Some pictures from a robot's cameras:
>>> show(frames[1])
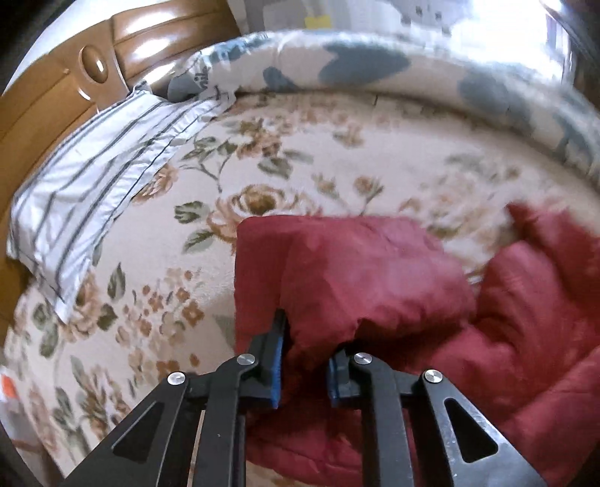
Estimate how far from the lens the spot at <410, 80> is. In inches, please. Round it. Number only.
14
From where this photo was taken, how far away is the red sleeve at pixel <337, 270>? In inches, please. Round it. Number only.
4
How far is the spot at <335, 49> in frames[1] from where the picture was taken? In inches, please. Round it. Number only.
15
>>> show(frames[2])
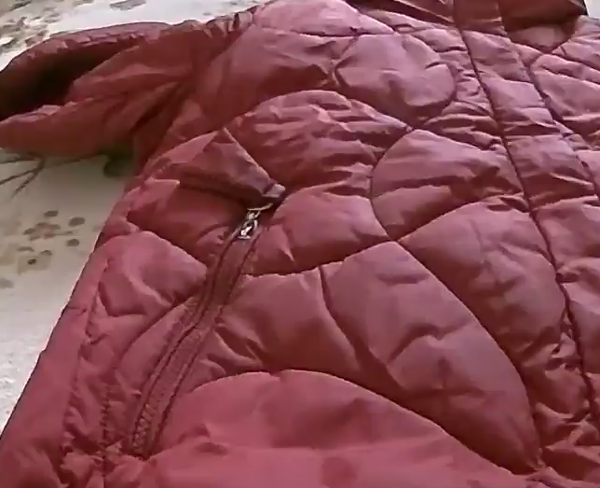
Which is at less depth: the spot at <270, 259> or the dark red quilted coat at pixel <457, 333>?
dark red quilted coat at pixel <457, 333>
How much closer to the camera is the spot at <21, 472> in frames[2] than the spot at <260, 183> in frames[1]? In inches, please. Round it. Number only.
4
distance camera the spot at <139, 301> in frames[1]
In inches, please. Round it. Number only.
8
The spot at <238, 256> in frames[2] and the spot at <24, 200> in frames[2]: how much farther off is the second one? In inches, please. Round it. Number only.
6
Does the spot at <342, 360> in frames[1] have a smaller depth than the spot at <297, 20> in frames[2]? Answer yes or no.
Yes.
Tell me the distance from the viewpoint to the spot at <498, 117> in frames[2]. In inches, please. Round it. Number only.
14
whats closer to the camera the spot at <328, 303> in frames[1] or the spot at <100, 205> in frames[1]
spot at <328, 303> in frames[1]
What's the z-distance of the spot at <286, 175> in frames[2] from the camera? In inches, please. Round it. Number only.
13
